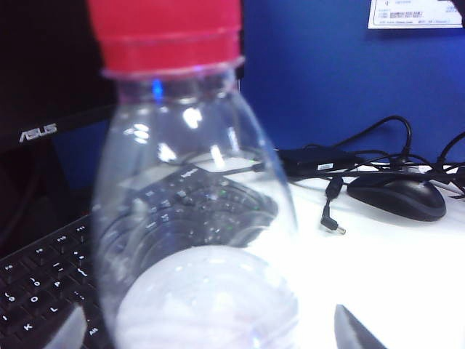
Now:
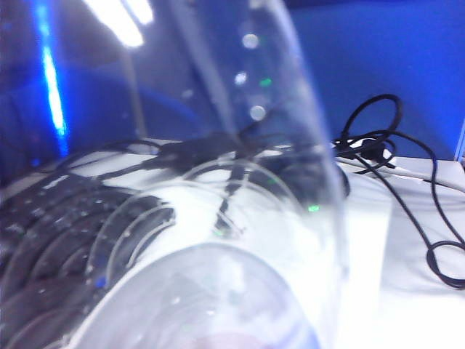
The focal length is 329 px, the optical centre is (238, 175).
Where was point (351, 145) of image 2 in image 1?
[447, 171]
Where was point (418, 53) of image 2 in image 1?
out of view
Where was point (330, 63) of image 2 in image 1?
[433, 92]
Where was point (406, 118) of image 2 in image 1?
out of view
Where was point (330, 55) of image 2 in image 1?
[434, 84]
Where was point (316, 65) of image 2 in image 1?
[418, 92]
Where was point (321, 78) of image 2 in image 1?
[421, 105]
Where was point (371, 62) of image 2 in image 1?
out of view
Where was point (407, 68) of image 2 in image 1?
out of view
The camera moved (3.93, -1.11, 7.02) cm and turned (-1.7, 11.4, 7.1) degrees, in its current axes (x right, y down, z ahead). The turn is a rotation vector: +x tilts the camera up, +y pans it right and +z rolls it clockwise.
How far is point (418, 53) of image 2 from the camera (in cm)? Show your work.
Same point in image 1: out of view, so can't triangulate
Estimated depth: about 41.9 cm
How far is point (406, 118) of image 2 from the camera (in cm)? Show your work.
Same point in image 1: out of view, so can't triangulate
Estimated depth: about 45.5 cm
